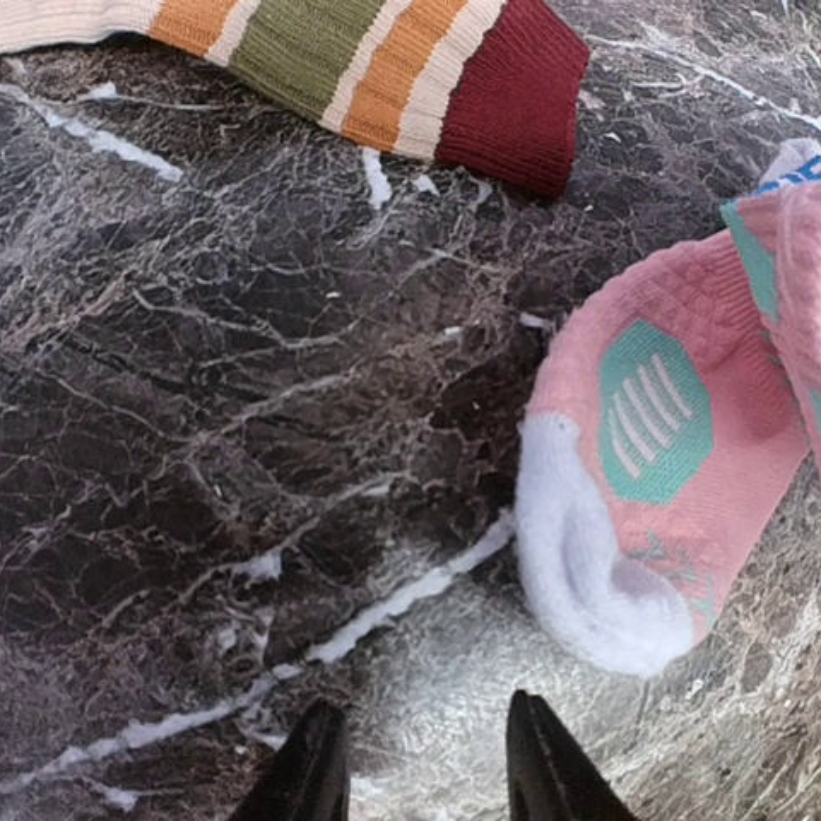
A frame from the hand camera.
**Cutting a strip off one side of this photo to lose the pink ribbed fabric sock at (662, 437) but keep the striped sock at (469, 84), which side should I cut, right or left?
A) right B) left**
A)

**To slide the pink ribbed fabric sock at (662, 437) toward the striped sock at (469, 84), which way do I push it, right or left, from the camera's view?
A) right B) left**
B)

**If the photo is cropped starting at the upper edge, would the pink ribbed fabric sock at (662, 437) be removed before the striped sock at (469, 84)?
A) yes B) no**
B)

